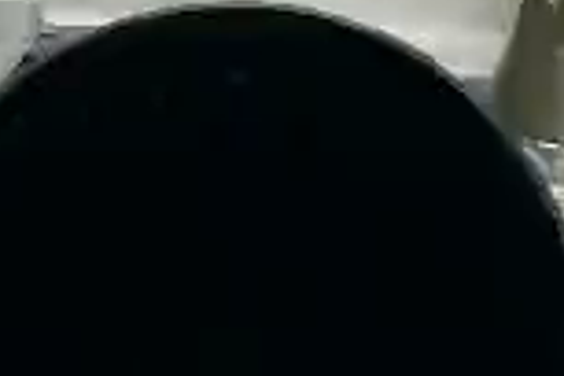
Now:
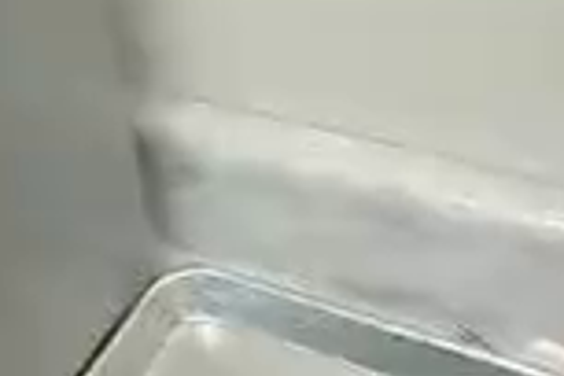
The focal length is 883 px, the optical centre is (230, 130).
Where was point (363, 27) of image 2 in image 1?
out of view
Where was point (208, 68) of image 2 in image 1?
out of view
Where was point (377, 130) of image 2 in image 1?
out of view
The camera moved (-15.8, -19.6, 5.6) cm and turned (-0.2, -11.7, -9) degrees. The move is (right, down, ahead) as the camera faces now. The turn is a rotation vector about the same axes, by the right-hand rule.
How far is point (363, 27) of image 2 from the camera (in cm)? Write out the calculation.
In image 1: out of view, so can't triangulate
Depth by eye ≈ 42.1 cm
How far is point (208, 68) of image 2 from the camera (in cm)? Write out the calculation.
In image 1: out of view, so can't triangulate
Depth by eye ≈ 48.5 cm
